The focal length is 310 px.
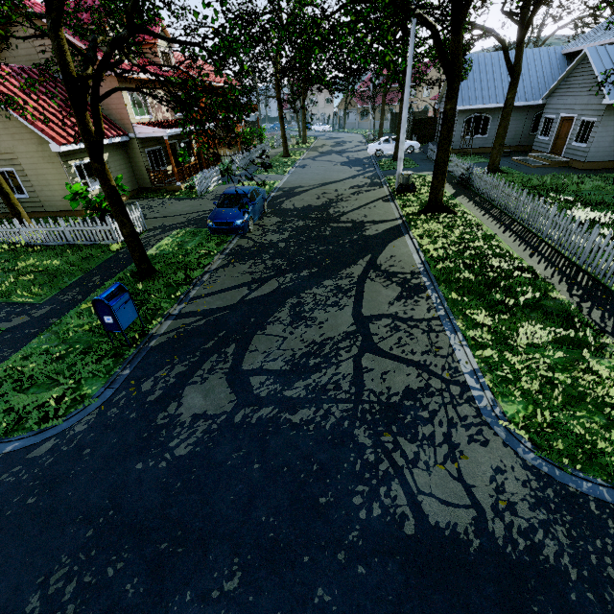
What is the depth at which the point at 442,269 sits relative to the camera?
890 cm

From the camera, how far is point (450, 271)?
895 cm

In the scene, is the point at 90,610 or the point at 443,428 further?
the point at 443,428

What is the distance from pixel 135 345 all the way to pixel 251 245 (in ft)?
20.0

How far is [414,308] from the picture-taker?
761 centimetres

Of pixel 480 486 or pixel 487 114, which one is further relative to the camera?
pixel 487 114

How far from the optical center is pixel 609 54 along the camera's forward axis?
54.6 ft

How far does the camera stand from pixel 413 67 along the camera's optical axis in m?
18.3

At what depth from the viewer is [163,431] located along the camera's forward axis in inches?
200

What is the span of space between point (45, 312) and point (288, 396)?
758cm

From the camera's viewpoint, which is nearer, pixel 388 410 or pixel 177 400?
pixel 388 410

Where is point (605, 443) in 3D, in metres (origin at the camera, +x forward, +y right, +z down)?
(4.45, 4.33, 1.98)

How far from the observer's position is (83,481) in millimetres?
4461

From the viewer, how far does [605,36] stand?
19.4m

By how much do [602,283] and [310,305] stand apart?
7.52m

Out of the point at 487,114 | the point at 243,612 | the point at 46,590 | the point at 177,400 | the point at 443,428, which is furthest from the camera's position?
the point at 487,114

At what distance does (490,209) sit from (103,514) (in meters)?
15.7

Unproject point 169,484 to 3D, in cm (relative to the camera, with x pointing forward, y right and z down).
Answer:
(435, -195, 251)

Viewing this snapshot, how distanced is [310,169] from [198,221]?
1379cm

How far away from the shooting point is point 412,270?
30.6 feet

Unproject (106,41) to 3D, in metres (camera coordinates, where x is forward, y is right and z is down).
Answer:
(10.55, -6.90, -9.11)

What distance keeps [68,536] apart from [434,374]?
19.5ft

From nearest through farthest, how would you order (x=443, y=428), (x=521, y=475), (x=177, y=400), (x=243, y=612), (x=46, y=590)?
(x=243, y=612) < (x=46, y=590) < (x=521, y=475) < (x=443, y=428) < (x=177, y=400)
